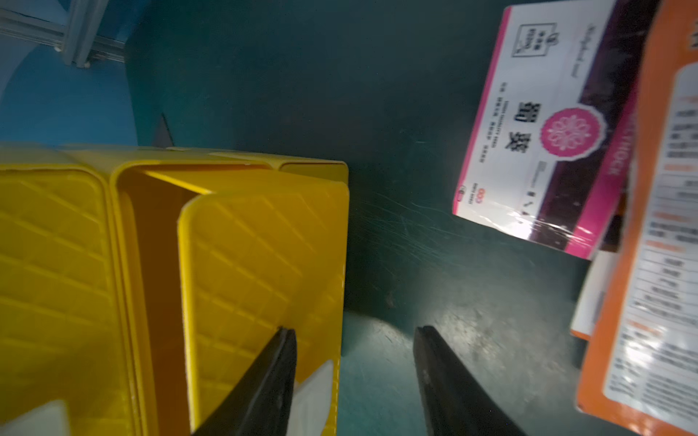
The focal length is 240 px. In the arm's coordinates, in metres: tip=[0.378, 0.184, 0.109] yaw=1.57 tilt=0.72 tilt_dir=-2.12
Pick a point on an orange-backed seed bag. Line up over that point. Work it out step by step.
Orange-backed seed bag: at (638, 383)
Going straight down, the gripper lands at: (441, 271)
Gap right in the image ~ 0.094 m
Gap up in the image ~ -0.029 m
Image right, in the arm's axes = (cos(yaw), sin(yaw)) = (cos(1.57), sin(1.57)) = (0.001, 1.000)
Image up, in the arm's axes = (-sin(yaw), cos(yaw)) = (-1.000, 0.001)
Move = gap right * image right + gap up * image up = 0.094 * (0.001, 1.000) + (-0.029) * (-1.000, 0.001) = (0.029, 0.094) m
Goal = tip + move = (0.378, 0.184) + (0.029, 0.094) = (0.407, 0.278) m
Distance to move = sqrt(0.029**2 + 0.094**2) = 0.098 m
Lined up to begin with (within 0.02 m)? 0.098 >= 0.02, so no
